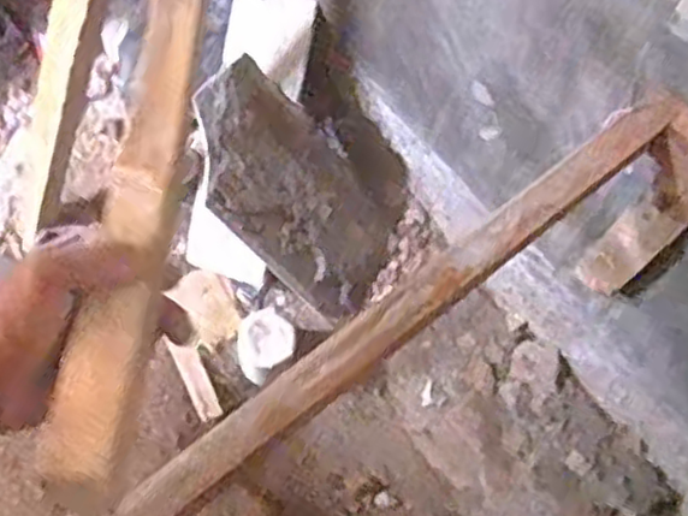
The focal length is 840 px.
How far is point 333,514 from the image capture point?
150.4cm

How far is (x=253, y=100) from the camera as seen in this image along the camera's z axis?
1.200m

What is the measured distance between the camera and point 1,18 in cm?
147.2

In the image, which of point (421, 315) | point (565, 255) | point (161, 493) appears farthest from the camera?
point (565, 255)

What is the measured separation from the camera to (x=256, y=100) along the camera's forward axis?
1203mm

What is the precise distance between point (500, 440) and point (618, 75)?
2.336 ft

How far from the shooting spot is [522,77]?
1.013 m

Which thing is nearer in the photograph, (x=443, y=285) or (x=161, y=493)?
(x=161, y=493)

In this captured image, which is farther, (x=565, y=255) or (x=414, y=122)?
(x=414, y=122)

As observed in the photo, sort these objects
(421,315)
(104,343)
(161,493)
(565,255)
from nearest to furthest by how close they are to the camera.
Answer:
(104,343) < (161,493) < (421,315) < (565,255)

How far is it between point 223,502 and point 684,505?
0.721 meters

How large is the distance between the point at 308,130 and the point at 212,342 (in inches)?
15.27

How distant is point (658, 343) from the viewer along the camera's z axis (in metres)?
1.175

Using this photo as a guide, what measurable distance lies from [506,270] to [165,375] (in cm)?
57.8

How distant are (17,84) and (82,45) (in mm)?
464

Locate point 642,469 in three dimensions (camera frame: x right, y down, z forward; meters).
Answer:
(0.461, 0.327, 1.365)

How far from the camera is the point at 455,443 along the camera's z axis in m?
1.393

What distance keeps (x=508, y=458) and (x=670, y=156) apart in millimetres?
697

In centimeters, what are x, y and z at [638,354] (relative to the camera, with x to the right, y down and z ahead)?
(40.3, 13.1, 120.5)

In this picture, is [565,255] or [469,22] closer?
[469,22]

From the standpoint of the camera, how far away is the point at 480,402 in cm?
138.9

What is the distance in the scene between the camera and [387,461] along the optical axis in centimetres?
150.6

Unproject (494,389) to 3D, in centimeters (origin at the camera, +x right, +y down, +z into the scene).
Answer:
(24.0, 20.9, 138.8)
